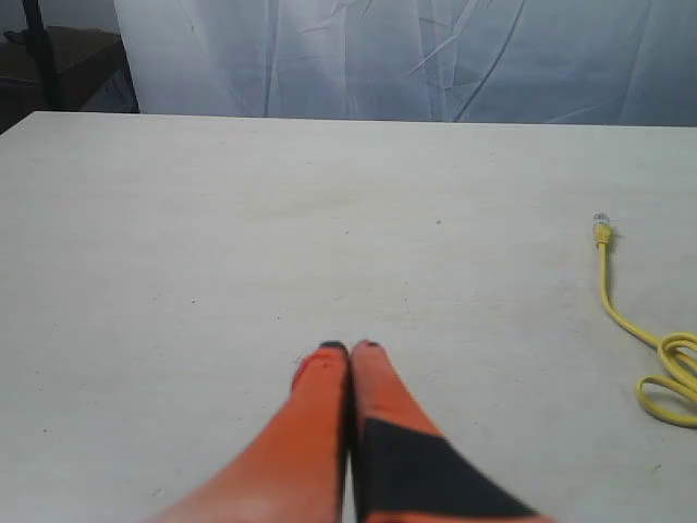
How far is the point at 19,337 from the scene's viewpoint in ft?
1.173

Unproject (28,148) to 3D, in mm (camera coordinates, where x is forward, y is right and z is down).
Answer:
(595, -349, -97)

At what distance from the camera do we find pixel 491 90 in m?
0.792

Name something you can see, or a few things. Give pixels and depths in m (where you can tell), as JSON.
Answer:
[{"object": "dark stand", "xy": [44, 56], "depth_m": 0.743}, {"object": "cable", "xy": [626, 320]}]

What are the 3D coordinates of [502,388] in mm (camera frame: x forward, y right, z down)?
(326, 94, 91)

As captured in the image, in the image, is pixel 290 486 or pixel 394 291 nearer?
pixel 290 486

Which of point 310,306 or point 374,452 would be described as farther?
point 310,306

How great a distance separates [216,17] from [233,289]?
47.5 centimetres

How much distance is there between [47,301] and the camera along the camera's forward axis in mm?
386

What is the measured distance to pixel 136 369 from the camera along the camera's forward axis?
335 millimetres

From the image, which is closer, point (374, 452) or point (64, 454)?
point (374, 452)

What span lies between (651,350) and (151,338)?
32.8cm

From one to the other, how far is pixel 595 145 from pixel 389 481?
633 mm

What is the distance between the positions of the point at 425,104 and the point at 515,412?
577 mm

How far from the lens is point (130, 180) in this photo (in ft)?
1.763

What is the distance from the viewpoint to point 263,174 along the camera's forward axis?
1.808 feet

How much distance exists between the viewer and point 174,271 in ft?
1.366

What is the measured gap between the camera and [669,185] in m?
0.542
